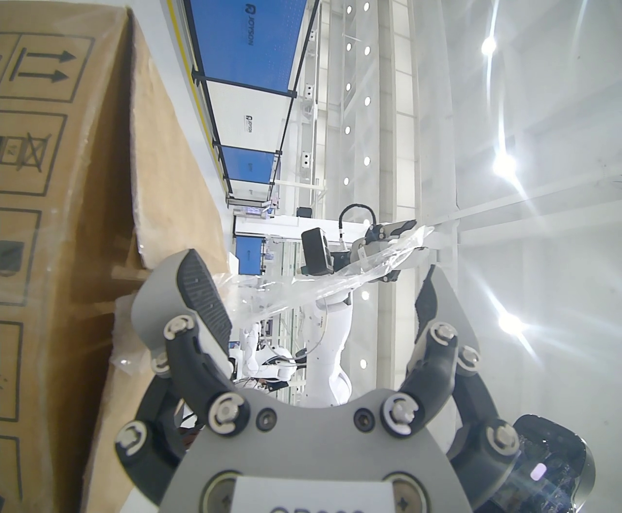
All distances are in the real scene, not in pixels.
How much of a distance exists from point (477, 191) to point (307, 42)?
3.958 metres

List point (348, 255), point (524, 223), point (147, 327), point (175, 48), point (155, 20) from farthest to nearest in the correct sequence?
point (524, 223)
point (175, 48)
point (155, 20)
point (348, 255)
point (147, 327)

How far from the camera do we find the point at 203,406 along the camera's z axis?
63 mm

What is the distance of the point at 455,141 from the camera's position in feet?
15.579

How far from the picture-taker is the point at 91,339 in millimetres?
89

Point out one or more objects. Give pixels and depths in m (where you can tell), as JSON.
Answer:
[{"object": "crinkled film", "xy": [339, 282]}, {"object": "box", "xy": [72, 195], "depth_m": 0.077}]

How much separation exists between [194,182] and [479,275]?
5220 millimetres

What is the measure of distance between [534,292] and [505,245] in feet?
2.904

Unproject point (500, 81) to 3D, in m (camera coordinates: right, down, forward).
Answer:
(3.247, -3.125, 3.801)

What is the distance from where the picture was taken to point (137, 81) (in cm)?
9.2

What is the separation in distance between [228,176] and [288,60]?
300.6 centimetres

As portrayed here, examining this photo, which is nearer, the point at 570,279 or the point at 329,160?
the point at 570,279

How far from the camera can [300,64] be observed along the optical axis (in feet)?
7.647

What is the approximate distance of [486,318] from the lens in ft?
13.694

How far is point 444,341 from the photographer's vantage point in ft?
0.263

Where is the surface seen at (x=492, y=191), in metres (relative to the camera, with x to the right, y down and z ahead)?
(3.166, -1.187, 4.096)

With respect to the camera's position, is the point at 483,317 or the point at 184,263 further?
the point at 483,317

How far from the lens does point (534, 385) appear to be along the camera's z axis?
11.050 feet
